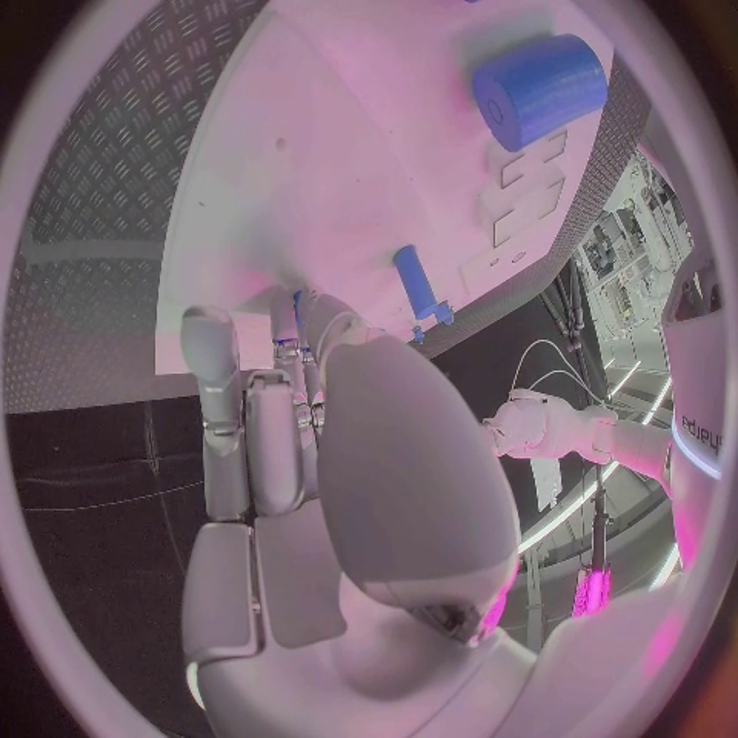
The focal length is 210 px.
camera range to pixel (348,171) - 2.9 inches
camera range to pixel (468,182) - 4.0 inches
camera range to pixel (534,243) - 7.9 inches
